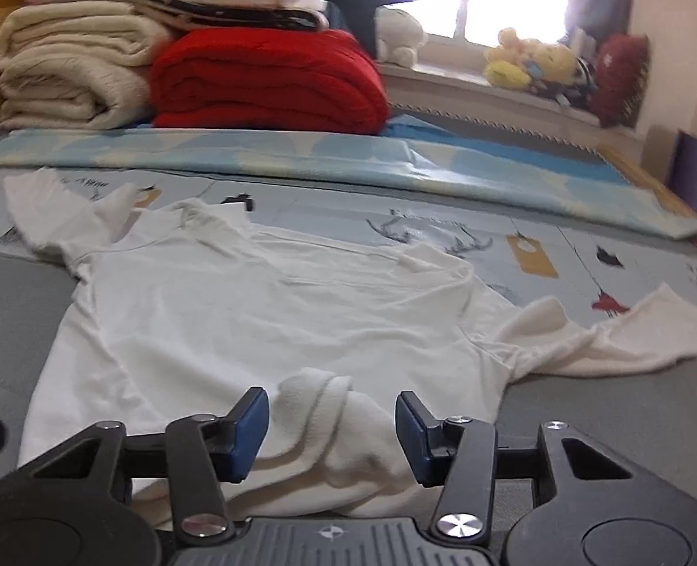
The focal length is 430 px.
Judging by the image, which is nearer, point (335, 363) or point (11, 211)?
point (335, 363)

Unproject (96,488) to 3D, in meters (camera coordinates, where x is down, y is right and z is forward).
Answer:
(0.034, -0.042, 0.058)

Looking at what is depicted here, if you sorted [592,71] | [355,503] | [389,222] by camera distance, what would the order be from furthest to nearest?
[592,71]
[389,222]
[355,503]

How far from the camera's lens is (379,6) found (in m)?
0.926

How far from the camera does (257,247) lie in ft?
1.679

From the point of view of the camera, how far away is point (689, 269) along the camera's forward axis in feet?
2.133

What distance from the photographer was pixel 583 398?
360 millimetres

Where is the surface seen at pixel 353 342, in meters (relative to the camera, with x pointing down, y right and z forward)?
(0.054, 0.005, 0.392)

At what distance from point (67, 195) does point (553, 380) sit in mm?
741

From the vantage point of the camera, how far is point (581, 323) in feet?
1.537

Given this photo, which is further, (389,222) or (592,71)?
(592,71)

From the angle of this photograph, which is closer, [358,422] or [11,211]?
[358,422]

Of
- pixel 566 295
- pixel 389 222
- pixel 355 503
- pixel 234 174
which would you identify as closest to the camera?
pixel 355 503

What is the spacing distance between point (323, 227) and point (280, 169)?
0.210 m

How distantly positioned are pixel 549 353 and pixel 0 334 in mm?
542

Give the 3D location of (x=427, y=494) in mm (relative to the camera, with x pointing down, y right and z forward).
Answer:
(130, 50, 242)

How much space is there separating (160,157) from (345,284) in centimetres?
51.3

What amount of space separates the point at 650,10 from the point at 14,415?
195.3 cm

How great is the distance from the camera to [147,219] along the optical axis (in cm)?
53.2

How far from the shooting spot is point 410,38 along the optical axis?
1.298 m

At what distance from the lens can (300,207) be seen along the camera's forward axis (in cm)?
63.9

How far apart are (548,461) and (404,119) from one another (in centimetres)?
109.4

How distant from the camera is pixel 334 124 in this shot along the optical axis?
0.937 meters
